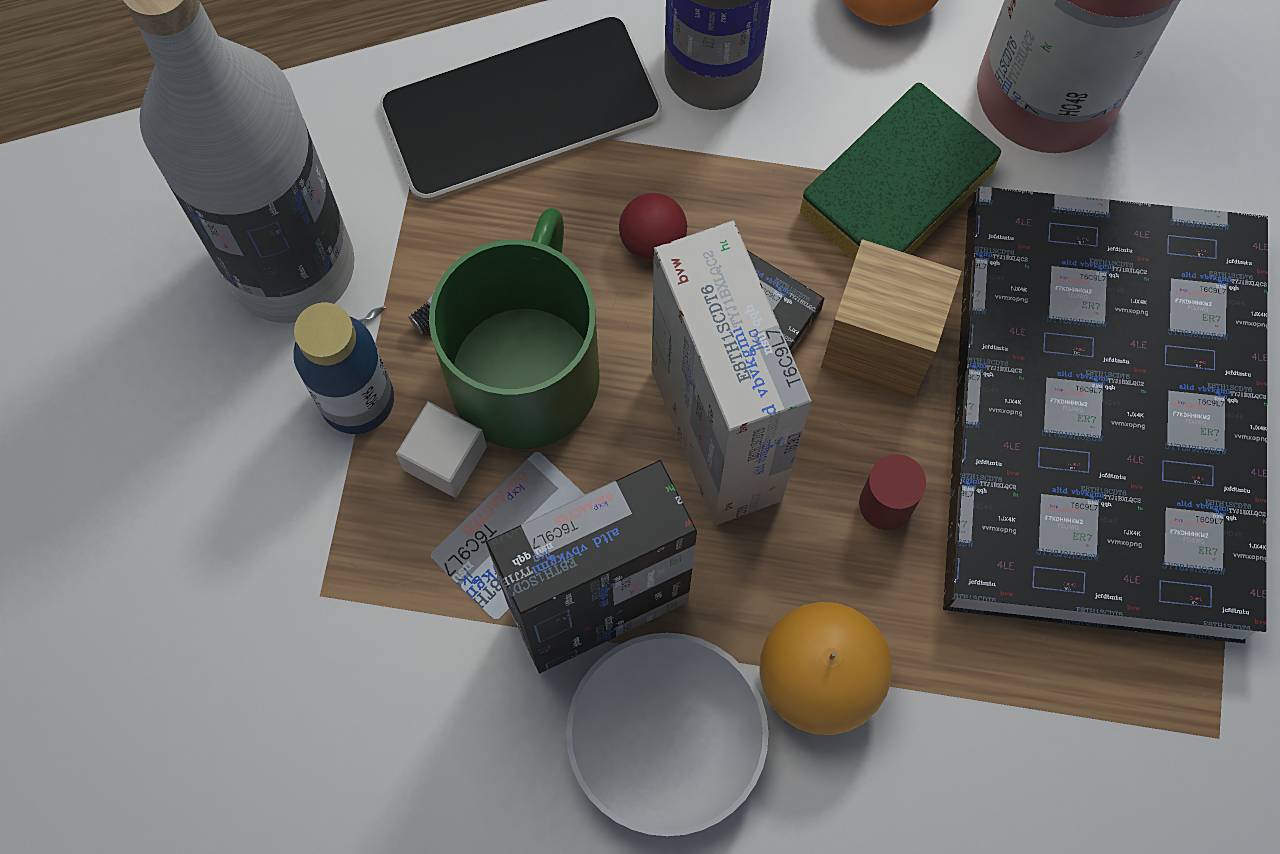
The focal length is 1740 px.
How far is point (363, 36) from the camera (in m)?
2.107
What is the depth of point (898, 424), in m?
0.997
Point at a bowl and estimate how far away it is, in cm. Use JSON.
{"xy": [667, 734], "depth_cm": 94.0}
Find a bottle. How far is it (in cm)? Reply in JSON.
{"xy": [241, 163], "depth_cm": 83.5}
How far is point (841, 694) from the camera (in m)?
0.890
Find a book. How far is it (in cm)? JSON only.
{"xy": [1111, 416], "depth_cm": 96.3}
